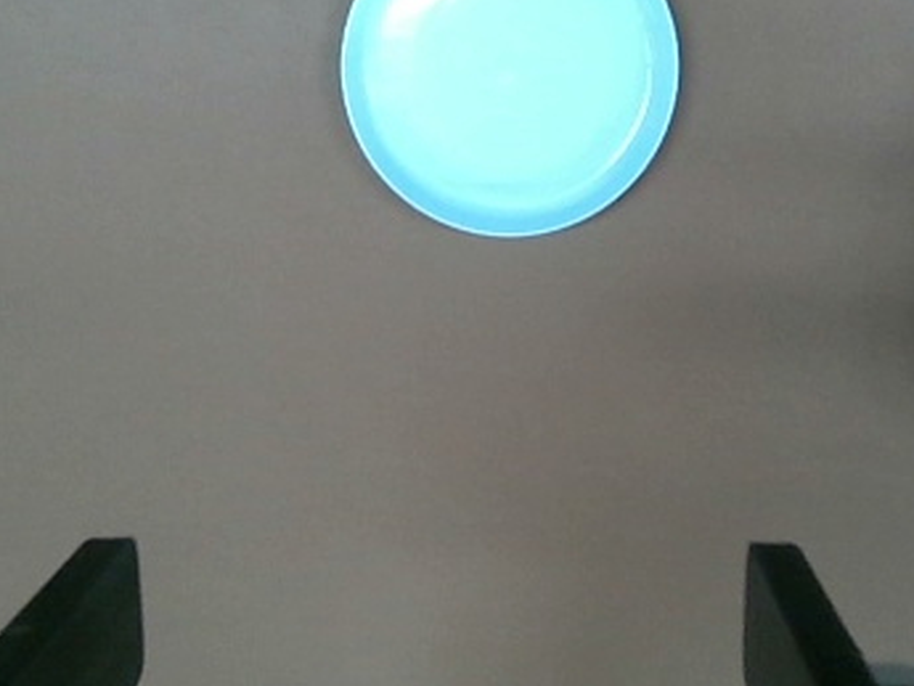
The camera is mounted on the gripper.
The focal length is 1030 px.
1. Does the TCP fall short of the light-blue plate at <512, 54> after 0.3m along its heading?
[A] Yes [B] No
[A] Yes
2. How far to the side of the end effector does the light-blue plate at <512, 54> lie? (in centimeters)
right by 1.3cm
